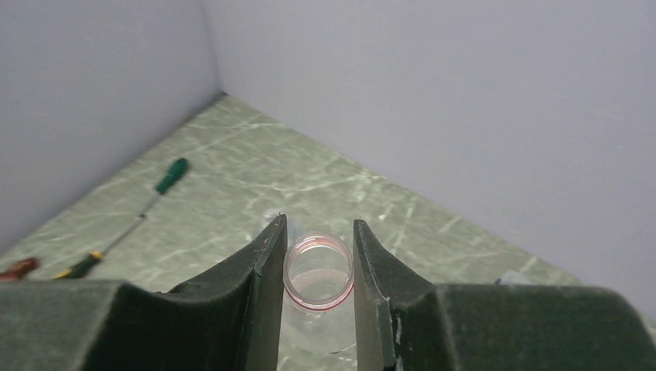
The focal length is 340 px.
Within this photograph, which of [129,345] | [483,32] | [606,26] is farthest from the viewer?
[483,32]

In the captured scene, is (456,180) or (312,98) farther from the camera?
(312,98)

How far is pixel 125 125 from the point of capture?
68.3 centimetres

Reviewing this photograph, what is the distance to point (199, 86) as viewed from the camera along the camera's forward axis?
2.618 feet

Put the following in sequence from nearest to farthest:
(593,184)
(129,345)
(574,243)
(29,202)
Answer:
(129,345), (593,184), (574,243), (29,202)

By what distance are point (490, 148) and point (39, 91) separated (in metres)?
0.729

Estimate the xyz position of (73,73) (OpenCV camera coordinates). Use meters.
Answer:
(-0.442, -0.188, 0.564)

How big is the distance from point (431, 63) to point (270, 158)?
38.8cm

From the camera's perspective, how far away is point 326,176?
708mm

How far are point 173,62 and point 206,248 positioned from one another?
16.12 inches

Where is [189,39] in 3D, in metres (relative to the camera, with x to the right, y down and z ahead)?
(-0.313, -0.313, 0.719)

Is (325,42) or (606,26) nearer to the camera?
(606,26)

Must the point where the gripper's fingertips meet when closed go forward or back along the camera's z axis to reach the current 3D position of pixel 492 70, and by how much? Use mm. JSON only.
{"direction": "forward", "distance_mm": 304}

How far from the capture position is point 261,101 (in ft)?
2.633

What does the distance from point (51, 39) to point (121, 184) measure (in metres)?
0.276

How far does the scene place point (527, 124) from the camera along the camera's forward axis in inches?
18.59

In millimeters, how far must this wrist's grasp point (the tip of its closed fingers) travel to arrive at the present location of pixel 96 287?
117

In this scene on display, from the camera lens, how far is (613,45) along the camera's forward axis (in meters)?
0.362

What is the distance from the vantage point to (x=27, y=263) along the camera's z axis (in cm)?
55.3

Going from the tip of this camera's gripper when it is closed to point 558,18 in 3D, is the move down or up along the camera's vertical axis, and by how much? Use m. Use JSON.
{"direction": "up", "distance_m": 0.206}

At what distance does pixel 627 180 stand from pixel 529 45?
0.226 m

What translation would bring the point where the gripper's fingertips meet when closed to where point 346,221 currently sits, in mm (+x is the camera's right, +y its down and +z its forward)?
(29, 53, 494)

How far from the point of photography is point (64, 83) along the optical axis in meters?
0.559

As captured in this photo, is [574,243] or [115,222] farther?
[115,222]

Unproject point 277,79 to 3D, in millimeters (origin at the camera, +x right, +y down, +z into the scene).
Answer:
(-122, -224, 723)

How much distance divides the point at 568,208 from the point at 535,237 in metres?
0.094

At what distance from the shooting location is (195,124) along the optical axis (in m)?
0.786
